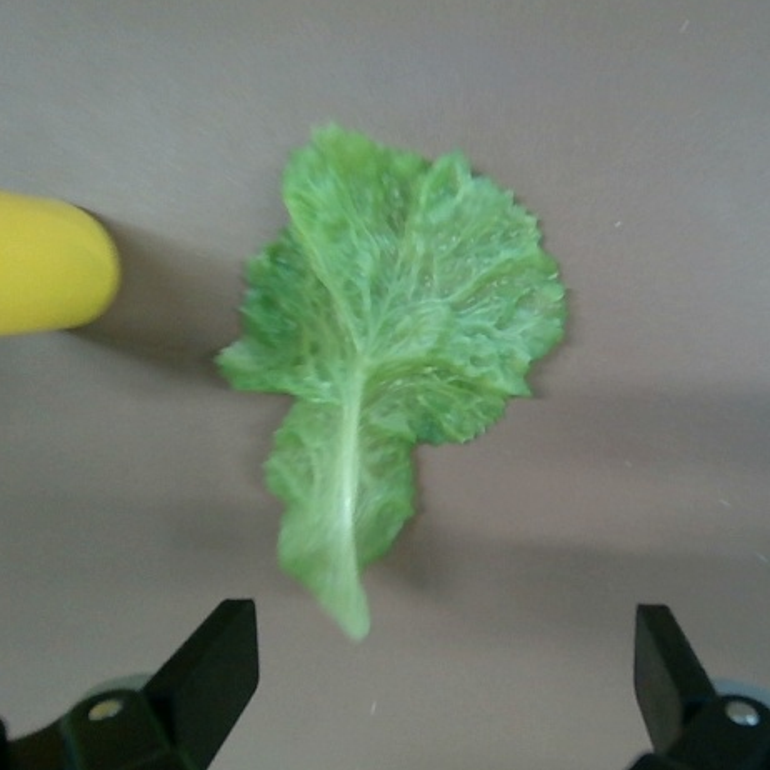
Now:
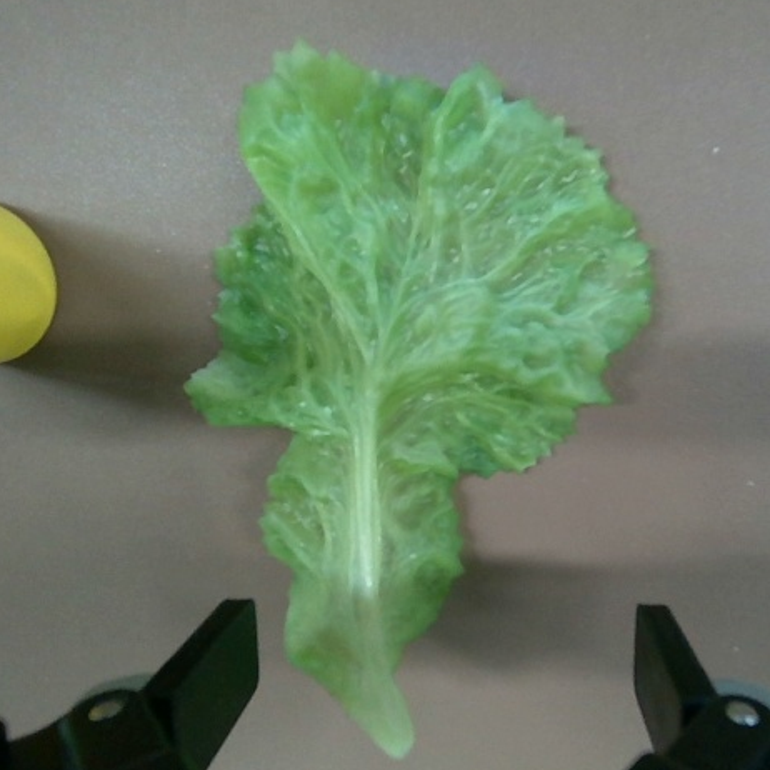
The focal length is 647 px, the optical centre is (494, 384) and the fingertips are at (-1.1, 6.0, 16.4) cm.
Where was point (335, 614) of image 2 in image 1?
[319, 532]
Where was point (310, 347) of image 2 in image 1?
[313, 337]
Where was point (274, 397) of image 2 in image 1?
[286, 372]
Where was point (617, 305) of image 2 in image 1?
[539, 327]
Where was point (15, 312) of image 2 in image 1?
[86, 291]
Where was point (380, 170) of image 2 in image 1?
[378, 214]
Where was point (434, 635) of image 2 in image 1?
[389, 563]
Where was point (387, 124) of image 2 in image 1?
[386, 181]
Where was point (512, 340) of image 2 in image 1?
[463, 345]
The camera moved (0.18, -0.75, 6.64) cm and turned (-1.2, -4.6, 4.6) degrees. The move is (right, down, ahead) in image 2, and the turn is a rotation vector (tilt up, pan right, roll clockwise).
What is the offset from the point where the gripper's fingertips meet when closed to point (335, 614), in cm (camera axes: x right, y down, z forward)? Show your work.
Same point in image 1: (319, 532)
Lens distortion: small
Without the rotation = (319, 532) rotated by (1.2, 4.6, -4.6) degrees = (386, 527)
Shift in y = 527 - 614 = -87 px
Pixels from centre = 527 - 384 = 143 px
Depth = (focal length * move down - pixels from centre * move ahead) / shift = (647 * (-0.75) - 143 * 6.64) / (-87) = (-485.25 - 949.52) / (-87) = -1434.77 / (-87) = 16.5 cm
Right of the camera = (x - centre x) * depth / focal length = (335 - 494) * 16.5 / 647 = -4.1 cm
Down from the camera = (y - centre y) * depth / focal length = (614 - 384) * 16.5 / 647 = 5.9 cm
From the fingertips = (right, down, depth) - fingertips = (-4.1, 5.9, 16.5) - (-1.1, 6.0, 16.4) = (-3.0, -0.1, 0.1) cm
Between the fingers? maybe
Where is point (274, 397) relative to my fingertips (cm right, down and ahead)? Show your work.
Same point in image 1: (286, 372)
Lens distortion: small
Without the rotation = (286, 372) rotated by (1.2, 4.6, -4.6) degrees = (341, 373)
Shift in x = 341 - 274 = 67 px
Pixels from centre = 341 - 494 = -153 px
Depth = (focal length * move right - pixels from centre * move ahead) / shift = (647 * 0.18 - (-153) * 6.64) / 67 = (116.46 - (-1015.92)) / 67 = 1132.38 / 67 = 16.9 cm
Right of the camera = (x - centre x) * depth / focal length = (274 - 494) * 16.9 / 647 = -5.7 cm
Down from the camera = (y - centre y) * depth / focal length = (397 - 384) * 16.9 / 647 = 0.3 cm
From the fingertips = (right, down, depth) - fingertips = (-5.7, 0.3, 16.9) - (-1.1, 6.0, 16.4) = (-4.6, -5.7, 0.5) cm
Between the fingers? no
